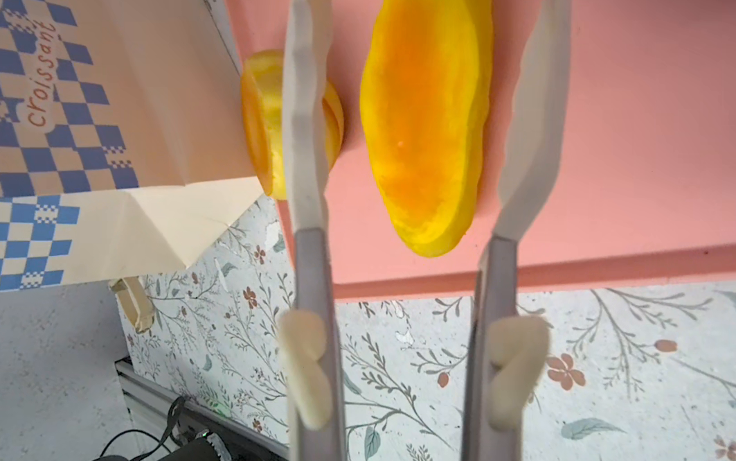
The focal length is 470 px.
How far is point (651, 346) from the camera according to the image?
0.602 feet

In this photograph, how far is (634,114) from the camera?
17.3 centimetres

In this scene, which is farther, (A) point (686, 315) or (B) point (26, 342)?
(B) point (26, 342)

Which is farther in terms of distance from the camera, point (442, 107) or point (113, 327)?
point (113, 327)

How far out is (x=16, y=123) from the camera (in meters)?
0.235

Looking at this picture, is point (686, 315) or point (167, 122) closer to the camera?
point (686, 315)

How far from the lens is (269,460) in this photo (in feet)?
1.428

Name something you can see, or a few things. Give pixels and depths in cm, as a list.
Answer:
- long loaf (423, 82): 19.4 cm

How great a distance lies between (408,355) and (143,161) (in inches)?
7.25

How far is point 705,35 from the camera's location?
0.154 m

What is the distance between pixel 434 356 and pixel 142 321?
422 mm

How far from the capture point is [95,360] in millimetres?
716

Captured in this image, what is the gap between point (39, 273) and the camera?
325 millimetres

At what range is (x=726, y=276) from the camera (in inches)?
5.89

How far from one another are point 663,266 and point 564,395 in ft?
0.261

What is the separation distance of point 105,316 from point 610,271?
741mm

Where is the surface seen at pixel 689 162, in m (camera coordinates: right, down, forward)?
(0.118, -0.023, 0.163)

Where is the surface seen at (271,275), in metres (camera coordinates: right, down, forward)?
(-0.075, 0.035, 0.379)
